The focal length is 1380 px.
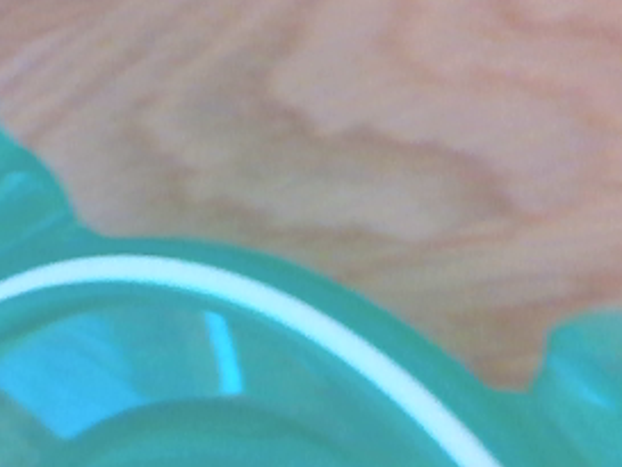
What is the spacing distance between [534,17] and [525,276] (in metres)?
0.03

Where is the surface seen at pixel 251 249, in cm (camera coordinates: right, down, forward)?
(-0.8, 0.2, 19.8)

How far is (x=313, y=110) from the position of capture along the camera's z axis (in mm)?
193

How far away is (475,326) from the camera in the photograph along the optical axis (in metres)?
0.18

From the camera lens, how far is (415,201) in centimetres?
18.3

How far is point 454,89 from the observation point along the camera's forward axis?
0.18 m

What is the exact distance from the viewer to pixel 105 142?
0.709 ft

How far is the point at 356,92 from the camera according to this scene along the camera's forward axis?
18.9 cm

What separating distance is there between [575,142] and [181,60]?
6.5cm

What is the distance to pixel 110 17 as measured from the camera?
0.22 meters

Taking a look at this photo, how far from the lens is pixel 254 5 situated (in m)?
0.20

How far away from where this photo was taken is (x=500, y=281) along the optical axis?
175 mm

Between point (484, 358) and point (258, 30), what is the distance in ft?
0.19

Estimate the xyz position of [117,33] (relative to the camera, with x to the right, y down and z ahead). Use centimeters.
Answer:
(-3.0, -3.1, 21.5)

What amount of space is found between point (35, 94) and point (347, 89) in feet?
0.20

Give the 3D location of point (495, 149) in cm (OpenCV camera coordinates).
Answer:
(2.3, -1.1, 17.7)
